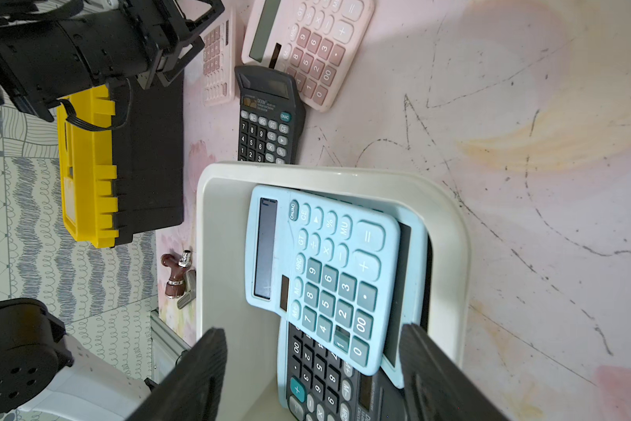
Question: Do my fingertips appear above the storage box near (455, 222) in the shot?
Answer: No.

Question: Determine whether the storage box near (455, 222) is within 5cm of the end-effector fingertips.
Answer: No.

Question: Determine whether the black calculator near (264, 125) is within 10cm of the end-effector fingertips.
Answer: No.

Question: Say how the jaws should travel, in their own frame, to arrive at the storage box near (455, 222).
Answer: 5.7cm to the right; 3.1cm up; 2.6cm forward.

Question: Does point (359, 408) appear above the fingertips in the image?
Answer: No.

